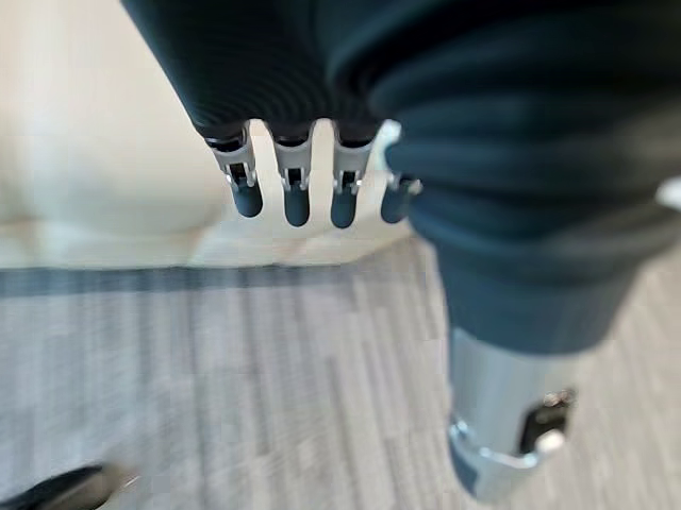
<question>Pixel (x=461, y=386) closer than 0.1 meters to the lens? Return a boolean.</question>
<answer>True</answer>
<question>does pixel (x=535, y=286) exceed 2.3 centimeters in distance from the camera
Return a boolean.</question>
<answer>True</answer>
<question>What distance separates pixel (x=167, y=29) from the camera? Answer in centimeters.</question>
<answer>6.2 centimeters.</answer>
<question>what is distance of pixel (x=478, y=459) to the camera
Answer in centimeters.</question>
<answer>7.1 centimeters.</answer>
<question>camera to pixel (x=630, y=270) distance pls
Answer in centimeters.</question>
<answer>4.8 centimeters.</answer>
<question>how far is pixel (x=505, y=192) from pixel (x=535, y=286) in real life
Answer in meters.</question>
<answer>0.015 meters.</answer>
